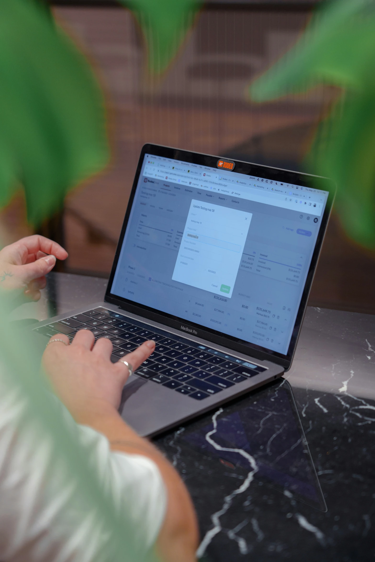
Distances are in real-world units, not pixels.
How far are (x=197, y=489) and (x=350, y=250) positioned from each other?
1.35m

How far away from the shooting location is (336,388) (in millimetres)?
647

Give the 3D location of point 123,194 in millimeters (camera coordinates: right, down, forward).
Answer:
(-242, -326, 1813)

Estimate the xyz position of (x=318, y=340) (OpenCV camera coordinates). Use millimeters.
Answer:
(214, 97, 790)

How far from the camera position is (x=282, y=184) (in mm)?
663

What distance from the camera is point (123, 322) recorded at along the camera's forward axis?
761 mm

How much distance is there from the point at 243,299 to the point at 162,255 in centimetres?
16

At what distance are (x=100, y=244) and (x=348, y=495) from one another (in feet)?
5.42

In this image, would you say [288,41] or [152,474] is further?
[288,41]

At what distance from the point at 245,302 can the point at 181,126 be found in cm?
112

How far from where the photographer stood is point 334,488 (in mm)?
458

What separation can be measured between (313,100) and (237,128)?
46 cm

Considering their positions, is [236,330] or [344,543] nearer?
[344,543]

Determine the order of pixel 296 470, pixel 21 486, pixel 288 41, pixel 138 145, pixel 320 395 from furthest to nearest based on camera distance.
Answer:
pixel 138 145 > pixel 288 41 > pixel 320 395 > pixel 296 470 > pixel 21 486

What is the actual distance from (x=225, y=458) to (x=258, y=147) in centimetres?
127

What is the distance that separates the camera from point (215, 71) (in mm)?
1515

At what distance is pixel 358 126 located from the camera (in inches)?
9.2

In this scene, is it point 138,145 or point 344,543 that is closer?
point 344,543

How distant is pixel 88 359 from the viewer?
540 mm

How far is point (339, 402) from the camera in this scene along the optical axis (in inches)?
24.1

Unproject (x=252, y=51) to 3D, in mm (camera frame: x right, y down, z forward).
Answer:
(173, -610, 1284)

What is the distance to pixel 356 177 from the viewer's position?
0.24 metres

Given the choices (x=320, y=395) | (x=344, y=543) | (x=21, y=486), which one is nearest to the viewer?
(x=21, y=486)
